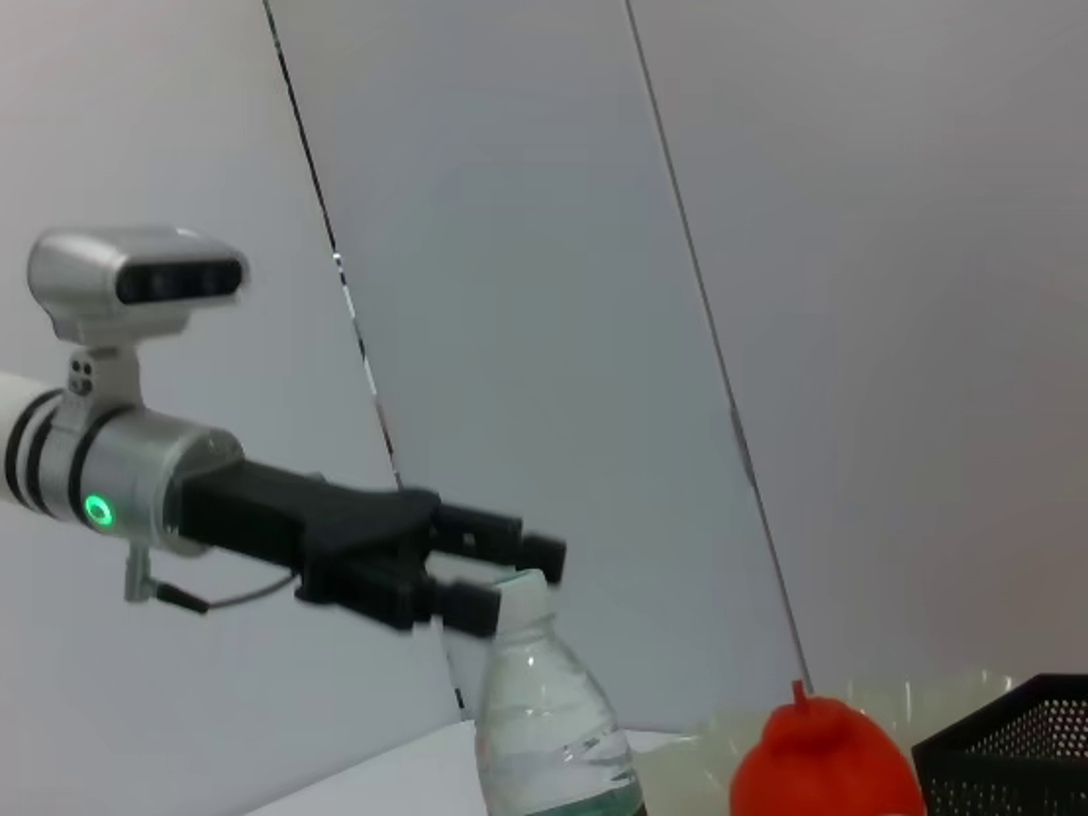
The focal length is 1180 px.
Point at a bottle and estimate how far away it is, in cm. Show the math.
Location: (563, 795)
Opposite edges: (483, 787), (627, 749)
Apparent size = √((627 − 483)² + (787 − 749)²) = 149 px
Real size ≈ 5.8 cm
Depth = focal length × real size / apparent size = 1180 × 5.8 / 149 = 45.9 cm
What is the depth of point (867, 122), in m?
0.601
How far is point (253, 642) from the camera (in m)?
0.967
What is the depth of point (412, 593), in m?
0.452
